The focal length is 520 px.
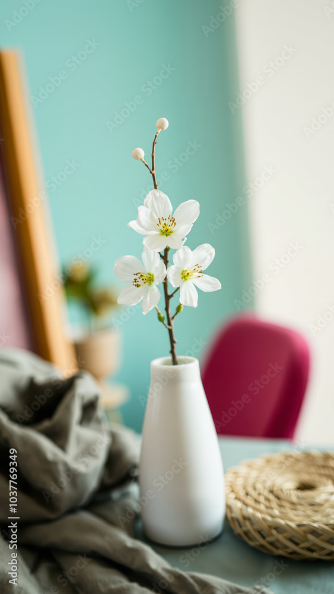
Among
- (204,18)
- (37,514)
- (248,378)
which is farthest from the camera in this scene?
(204,18)

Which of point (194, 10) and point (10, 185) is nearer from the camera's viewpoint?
point (10, 185)

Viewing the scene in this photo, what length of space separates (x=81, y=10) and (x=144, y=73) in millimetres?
353

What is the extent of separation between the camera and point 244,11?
2383 mm

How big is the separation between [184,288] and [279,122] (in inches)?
78.8

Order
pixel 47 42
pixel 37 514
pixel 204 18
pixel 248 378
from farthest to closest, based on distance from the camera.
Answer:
pixel 204 18 > pixel 47 42 > pixel 248 378 > pixel 37 514

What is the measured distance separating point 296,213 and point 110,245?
2.85 feet

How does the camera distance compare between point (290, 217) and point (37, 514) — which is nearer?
point (37, 514)

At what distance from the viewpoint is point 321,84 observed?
2230 mm

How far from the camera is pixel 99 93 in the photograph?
2.18 m

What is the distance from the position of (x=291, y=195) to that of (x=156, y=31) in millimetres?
938

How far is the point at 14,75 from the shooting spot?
1.52 metres

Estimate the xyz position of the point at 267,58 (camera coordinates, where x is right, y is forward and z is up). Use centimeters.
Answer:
(45, 236, 107)

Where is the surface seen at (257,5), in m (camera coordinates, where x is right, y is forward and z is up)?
(0.40, 2.33, 1.29)

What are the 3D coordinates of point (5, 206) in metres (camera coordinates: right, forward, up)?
(-0.46, 1.48, 0.26)

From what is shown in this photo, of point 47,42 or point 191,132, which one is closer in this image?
point 47,42

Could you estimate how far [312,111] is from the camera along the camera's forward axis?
227 cm

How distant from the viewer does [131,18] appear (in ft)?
7.29

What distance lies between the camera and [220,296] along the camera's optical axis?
8.59 feet

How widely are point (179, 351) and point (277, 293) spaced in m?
0.56

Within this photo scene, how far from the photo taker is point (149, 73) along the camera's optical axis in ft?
7.57

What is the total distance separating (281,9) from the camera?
2.26 metres

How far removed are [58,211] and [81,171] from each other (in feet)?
0.65
